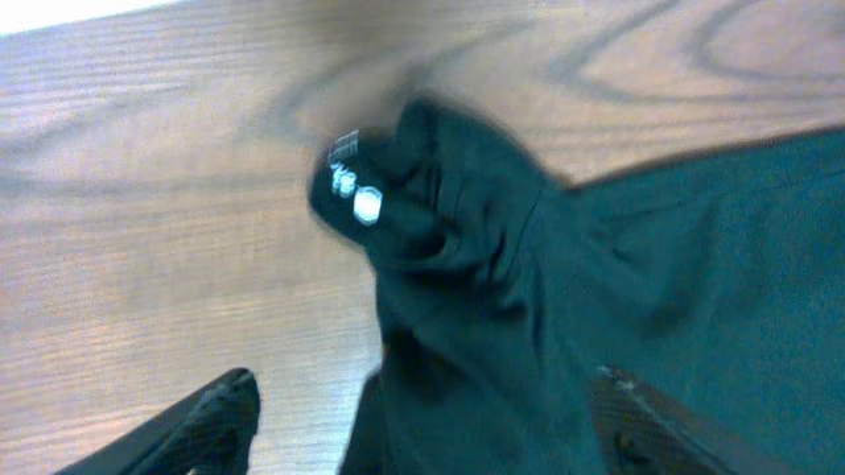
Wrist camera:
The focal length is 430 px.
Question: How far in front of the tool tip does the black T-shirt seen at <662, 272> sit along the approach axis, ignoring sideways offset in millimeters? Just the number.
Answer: 176

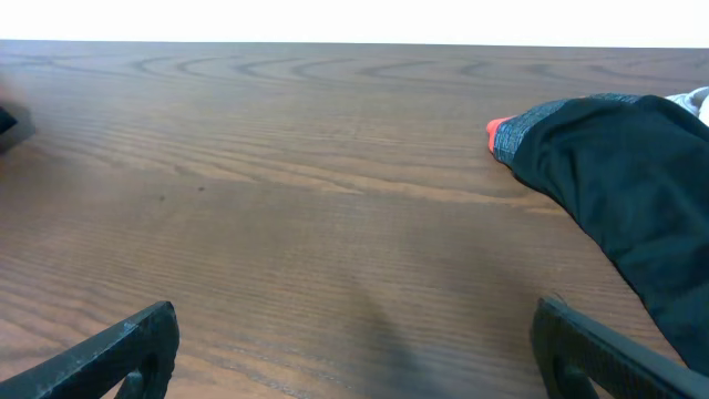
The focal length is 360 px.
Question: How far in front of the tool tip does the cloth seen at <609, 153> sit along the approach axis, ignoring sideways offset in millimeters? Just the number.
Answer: 206

